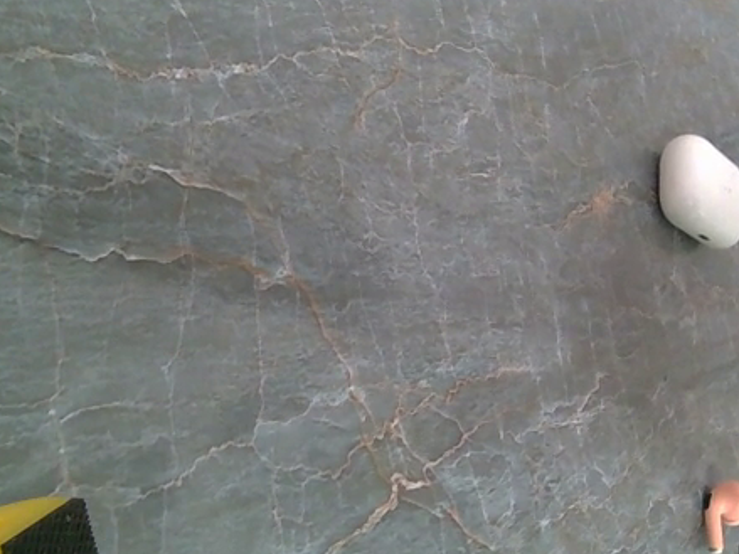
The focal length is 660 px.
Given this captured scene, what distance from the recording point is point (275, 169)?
0.570 feet

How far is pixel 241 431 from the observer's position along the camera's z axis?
0.157 metres

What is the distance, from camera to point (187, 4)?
0.165 meters

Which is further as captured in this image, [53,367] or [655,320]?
[655,320]

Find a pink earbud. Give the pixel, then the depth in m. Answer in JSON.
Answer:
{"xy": [724, 509], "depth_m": 0.280}

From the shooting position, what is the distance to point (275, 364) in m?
0.165

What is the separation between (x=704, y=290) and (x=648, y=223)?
0.184 ft

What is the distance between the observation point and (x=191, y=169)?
15.9cm

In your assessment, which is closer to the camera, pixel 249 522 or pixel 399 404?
pixel 249 522

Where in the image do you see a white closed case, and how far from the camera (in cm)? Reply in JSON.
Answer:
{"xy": [702, 189], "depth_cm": 28.8}

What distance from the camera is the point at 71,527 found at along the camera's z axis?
0.295 feet

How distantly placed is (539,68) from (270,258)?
0.148 meters

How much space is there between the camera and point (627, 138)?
0.290m

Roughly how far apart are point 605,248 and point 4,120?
214mm

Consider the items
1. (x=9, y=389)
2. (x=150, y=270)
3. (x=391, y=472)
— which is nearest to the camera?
(x=9, y=389)

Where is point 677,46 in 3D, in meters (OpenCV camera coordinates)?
(0.162, -0.121, 0.339)

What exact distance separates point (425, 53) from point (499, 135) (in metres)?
0.040

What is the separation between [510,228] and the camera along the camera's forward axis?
0.754ft

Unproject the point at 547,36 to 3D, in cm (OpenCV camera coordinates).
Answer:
(7.2, -9.7, 26.3)
